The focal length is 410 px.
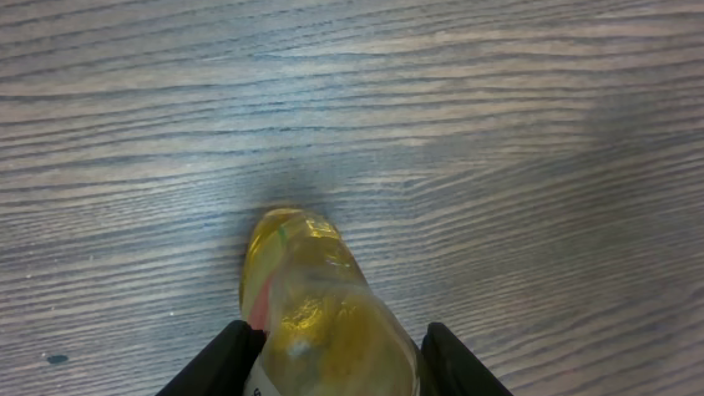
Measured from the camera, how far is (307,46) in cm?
19.8

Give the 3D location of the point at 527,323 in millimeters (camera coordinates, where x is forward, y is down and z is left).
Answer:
(230, 70, -98)

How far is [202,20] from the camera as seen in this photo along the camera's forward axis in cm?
18.8

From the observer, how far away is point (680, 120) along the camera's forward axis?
242 mm

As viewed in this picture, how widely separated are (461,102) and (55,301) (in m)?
0.22

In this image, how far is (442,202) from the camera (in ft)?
0.71

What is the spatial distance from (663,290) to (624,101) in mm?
115

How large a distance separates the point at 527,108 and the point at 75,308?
249mm

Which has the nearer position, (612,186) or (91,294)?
(91,294)

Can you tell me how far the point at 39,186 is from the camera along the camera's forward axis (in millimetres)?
177

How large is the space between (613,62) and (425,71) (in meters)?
0.11

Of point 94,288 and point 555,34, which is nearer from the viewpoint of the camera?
point 94,288

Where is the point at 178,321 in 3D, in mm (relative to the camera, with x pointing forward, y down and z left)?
(193, 60, 84)

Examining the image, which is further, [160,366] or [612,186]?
[612,186]

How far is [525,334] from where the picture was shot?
230 mm

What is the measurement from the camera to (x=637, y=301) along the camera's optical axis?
243 mm

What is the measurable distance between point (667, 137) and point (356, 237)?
7.55 inches

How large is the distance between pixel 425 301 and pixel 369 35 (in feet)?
0.46

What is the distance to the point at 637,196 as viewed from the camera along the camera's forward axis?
239 mm

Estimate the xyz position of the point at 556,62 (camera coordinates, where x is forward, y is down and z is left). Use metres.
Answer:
(0.225, -0.074, -0.111)

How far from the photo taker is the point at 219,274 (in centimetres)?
19.5
